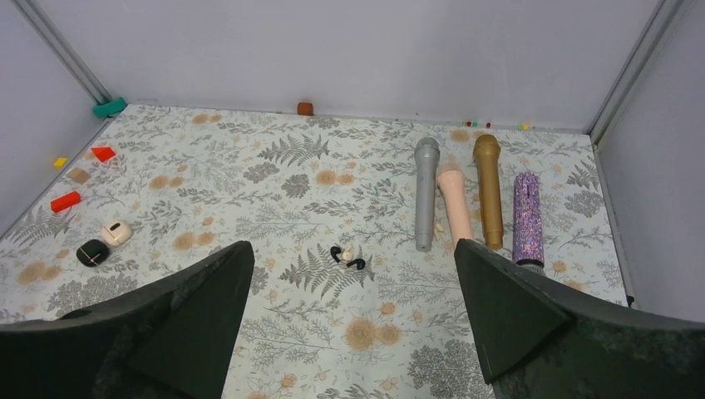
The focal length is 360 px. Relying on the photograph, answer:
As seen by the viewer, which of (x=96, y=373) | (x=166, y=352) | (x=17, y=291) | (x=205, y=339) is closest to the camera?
(x=96, y=373)

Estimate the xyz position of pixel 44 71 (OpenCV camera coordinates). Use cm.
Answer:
(-71.7, -30.3, 81.9)

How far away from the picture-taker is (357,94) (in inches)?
30.97

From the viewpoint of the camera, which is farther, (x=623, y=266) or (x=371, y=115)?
(x=371, y=115)

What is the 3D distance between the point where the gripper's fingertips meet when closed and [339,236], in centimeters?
48.1

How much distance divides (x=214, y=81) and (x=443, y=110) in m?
0.53

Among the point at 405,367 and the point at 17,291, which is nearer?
the point at 405,367

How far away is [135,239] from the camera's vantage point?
66.7 cm

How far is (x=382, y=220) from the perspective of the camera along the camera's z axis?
639 millimetres

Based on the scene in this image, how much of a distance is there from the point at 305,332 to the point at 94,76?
86.9 cm

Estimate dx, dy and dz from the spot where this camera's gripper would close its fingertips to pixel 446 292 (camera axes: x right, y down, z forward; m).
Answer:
(0.139, 0.117, 0.399)

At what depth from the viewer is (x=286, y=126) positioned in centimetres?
82.0

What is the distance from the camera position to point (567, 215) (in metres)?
0.61

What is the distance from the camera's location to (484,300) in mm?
117

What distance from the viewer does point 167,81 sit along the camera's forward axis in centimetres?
87.2

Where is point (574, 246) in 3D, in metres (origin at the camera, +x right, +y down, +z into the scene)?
(0.351, 0.069, 0.573)

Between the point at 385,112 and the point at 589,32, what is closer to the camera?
the point at 589,32

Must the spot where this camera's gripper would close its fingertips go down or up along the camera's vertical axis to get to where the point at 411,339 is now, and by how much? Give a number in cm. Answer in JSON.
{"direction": "down", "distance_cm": 17.6}

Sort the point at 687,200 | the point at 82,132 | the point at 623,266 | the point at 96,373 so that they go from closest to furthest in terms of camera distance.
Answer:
the point at 96,373 < the point at 687,200 < the point at 623,266 < the point at 82,132

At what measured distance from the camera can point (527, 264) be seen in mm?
525

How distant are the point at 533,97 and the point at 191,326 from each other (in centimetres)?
76.5

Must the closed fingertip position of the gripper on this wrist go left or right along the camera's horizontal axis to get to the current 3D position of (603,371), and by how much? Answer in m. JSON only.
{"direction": "right", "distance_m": 0.043}

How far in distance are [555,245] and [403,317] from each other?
27.5 cm

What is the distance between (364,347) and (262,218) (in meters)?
0.30

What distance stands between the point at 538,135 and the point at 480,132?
0.370ft

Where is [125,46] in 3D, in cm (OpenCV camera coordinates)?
(-52.7, -35.7, 81.2)

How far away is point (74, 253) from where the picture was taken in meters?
0.66
